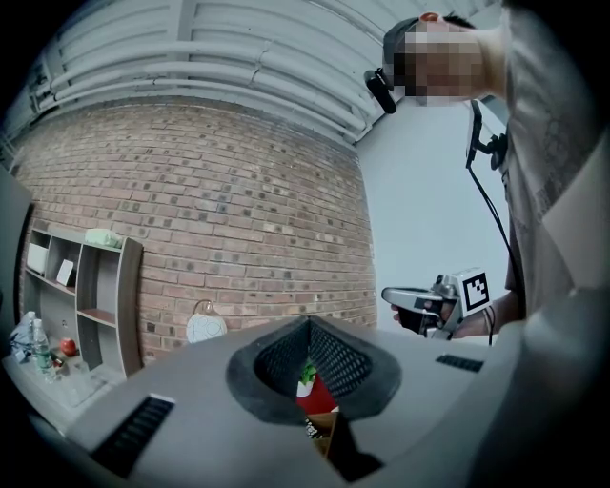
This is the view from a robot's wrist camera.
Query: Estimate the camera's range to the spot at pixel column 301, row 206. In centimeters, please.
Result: approximately 86.9 cm
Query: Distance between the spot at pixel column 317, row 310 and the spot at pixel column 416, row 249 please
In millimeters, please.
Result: approximately 738 mm
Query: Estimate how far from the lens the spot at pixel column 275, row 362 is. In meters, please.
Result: approximately 0.065 m
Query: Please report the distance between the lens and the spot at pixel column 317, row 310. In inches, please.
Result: approximately 29.7 in
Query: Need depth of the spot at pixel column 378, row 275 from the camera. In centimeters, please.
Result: approximately 101.4 cm
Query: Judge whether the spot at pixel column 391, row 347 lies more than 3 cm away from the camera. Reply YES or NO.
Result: YES
